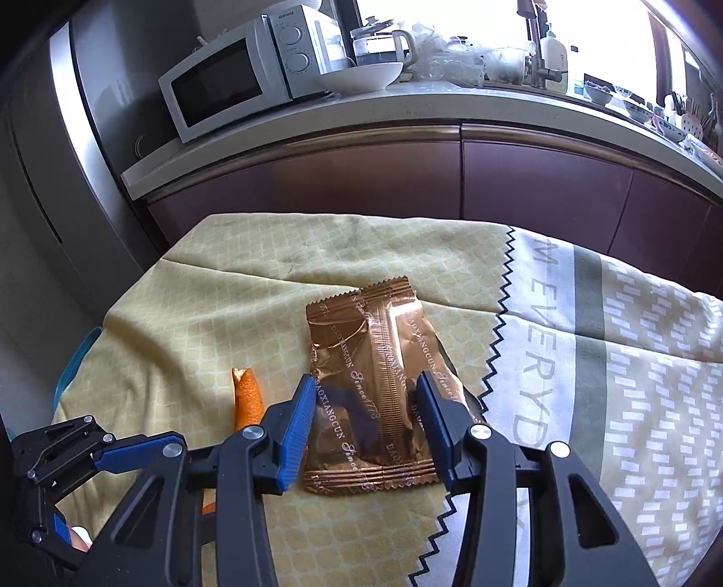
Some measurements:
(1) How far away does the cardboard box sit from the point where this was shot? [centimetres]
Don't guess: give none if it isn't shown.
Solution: none
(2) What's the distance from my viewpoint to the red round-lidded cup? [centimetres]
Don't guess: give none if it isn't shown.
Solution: none
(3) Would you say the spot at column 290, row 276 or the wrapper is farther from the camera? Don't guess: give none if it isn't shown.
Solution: the spot at column 290, row 276
